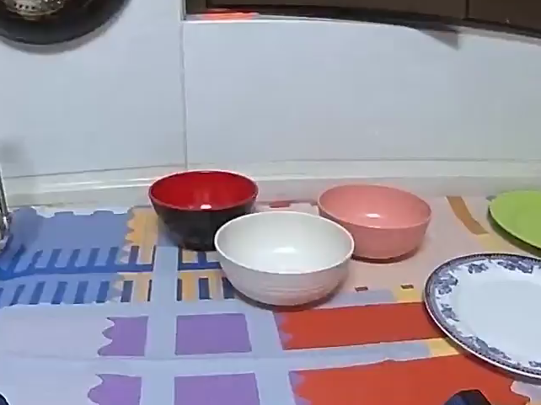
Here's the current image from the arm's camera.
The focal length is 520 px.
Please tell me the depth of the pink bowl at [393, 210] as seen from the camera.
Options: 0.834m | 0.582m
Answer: 0.582m
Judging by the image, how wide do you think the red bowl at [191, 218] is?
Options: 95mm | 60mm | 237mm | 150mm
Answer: 95mm
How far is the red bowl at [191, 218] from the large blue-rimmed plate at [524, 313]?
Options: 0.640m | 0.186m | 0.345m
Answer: 0.345m
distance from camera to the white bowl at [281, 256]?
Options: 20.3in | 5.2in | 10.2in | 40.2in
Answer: 20.3in
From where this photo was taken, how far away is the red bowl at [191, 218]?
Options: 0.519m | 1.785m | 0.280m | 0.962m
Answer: 0.519m
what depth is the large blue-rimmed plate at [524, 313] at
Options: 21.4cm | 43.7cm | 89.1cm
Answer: 43.7cm
